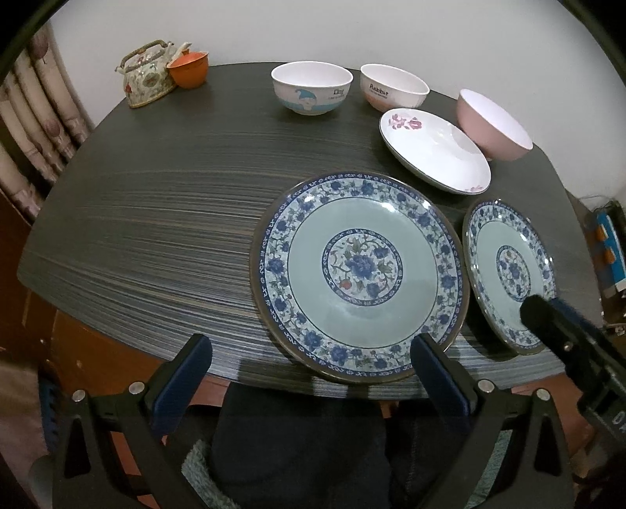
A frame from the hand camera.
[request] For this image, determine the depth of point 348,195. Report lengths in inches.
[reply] 9.0 inches
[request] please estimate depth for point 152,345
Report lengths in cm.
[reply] 17.1 centimeters
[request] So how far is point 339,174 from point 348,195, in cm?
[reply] 2.2 centimeters
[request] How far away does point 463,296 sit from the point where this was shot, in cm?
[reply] 18.3 centimeters
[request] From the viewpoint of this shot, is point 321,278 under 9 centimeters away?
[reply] No
